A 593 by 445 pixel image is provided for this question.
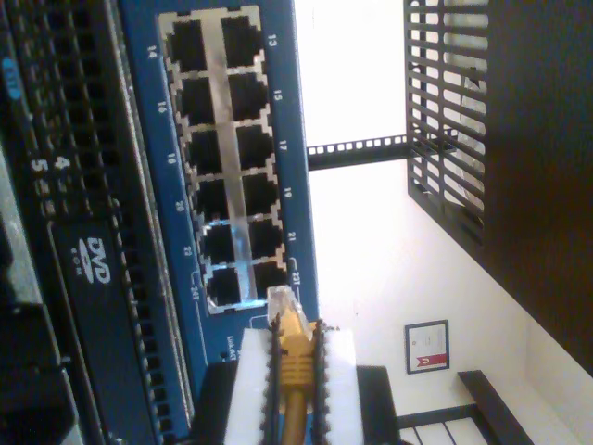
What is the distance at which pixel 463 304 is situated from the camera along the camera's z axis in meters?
3.961

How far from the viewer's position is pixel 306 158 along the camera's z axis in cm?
16.3

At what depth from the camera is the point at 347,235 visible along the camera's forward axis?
3335 mm

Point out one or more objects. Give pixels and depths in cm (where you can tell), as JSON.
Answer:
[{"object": "clear plug", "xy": [283, 302]}, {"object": "DVD logo", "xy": [94, 264], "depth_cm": 15.3}, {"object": "cable", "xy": [294, 356]}, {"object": "blue network switch", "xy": [283, 185], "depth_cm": 16.5}]

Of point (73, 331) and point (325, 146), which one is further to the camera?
point (325, 146)

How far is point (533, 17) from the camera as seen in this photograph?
1.054ft

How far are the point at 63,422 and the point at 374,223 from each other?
10.840ft

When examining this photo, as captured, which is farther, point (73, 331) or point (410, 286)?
point (410, 286)

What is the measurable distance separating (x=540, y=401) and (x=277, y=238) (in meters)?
4.344

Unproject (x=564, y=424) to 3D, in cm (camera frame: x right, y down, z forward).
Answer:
(163.3, 127.3, 354.9)

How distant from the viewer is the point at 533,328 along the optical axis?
3.944 metres

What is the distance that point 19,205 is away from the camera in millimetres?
144

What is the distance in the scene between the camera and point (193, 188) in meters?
0.161

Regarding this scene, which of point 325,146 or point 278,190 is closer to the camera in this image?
point 278,190

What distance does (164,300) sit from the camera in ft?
0.528

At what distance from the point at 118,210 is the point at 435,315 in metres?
3.984

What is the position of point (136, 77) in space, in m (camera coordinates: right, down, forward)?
(-0.043, -0.037, 0.147)

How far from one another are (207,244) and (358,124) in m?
1.526
